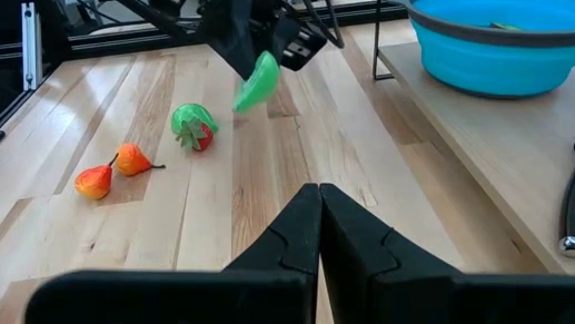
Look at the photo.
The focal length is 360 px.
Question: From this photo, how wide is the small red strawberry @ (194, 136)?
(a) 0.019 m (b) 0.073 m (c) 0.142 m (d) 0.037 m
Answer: (d) 0.037 m

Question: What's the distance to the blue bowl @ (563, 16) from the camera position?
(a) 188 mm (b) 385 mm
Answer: (b) 385 mm

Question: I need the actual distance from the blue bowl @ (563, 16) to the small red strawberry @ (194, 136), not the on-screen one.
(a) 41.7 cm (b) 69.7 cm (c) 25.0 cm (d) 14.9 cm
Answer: (a) 41.7 cm

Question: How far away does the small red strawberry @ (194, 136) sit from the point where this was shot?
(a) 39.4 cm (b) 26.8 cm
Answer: (a) 39.4 cm

